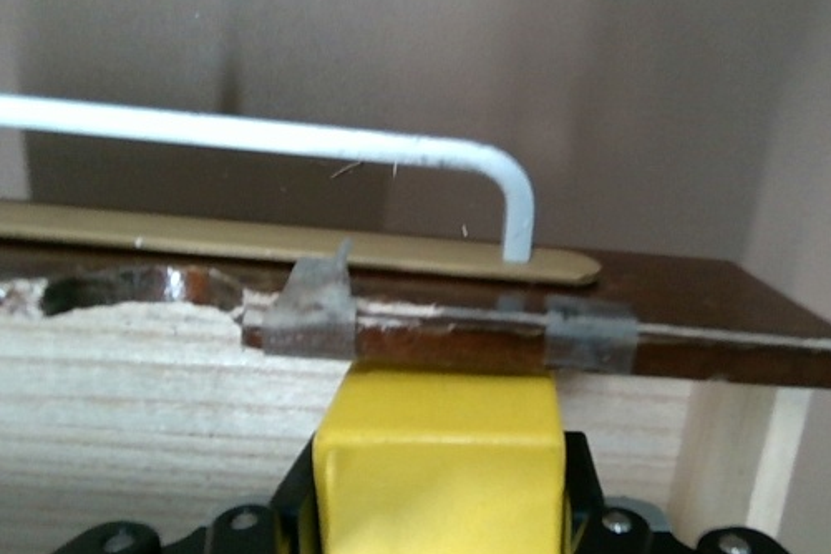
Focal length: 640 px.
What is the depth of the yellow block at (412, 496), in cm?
12.9
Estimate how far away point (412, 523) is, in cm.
12.9
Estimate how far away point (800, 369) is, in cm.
14.7
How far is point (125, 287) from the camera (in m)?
0.142
